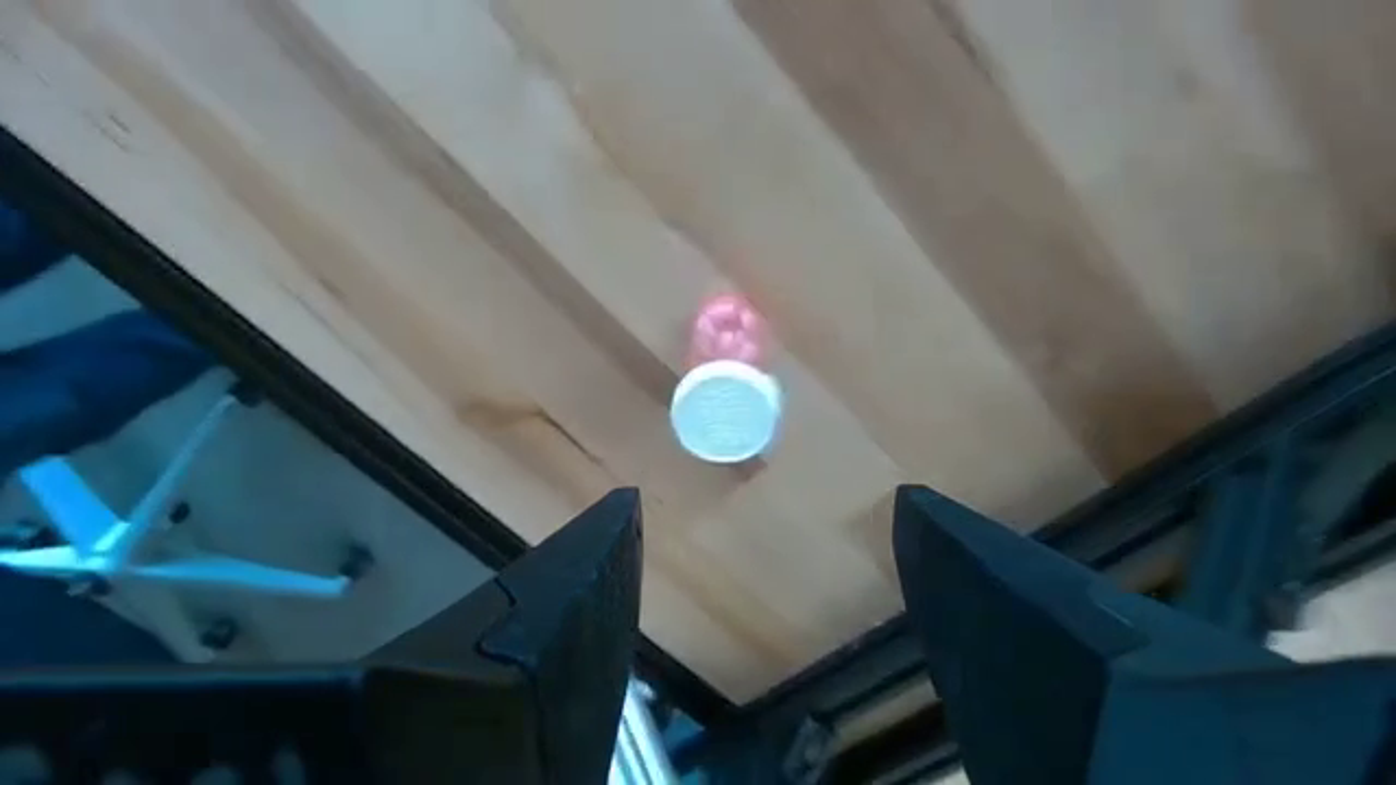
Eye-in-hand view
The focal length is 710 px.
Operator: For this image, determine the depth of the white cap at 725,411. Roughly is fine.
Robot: 0.18 metres
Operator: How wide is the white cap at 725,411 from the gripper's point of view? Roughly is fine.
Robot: 0.03 metres
